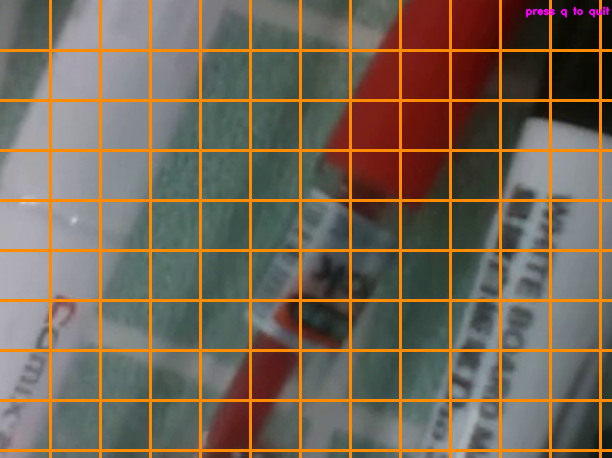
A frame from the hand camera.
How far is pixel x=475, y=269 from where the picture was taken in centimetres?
I'd say 13.4 centimetres.
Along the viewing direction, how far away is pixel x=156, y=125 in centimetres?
Maybe 12.8 centimetres.
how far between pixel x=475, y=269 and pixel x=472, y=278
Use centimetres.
0.1 centimetres
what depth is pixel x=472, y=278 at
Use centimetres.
It's 13.4 centimetres away.
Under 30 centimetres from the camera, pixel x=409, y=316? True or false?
true
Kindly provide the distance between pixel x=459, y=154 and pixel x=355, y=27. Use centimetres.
It's about 1.9 centimetres.
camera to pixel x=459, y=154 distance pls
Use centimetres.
Maybe 13.3 centimetres.
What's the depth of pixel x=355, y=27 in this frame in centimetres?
Roughly 13.6 centimetres from the viewpoint.
